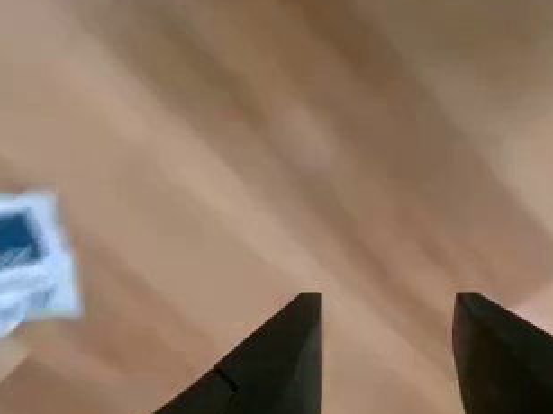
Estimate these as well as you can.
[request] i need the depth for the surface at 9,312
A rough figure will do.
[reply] Measured from the camera, the surface at 9,312 is 197 millimetres away.
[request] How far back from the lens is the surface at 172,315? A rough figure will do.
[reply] The surface at 172,315 appears at a camera distance of 199 millimetres.
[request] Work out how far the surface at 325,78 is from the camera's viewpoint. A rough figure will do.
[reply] The z-distance from the camera to the surface at 325,78 is 169 millimetres.
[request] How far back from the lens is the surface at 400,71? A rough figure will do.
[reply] From where the picture was taken, the surface at 400,71 is about 168 millimetres away.
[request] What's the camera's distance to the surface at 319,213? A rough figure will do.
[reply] The distance from the camera to the surface at 319,213 is 185 millimetres.
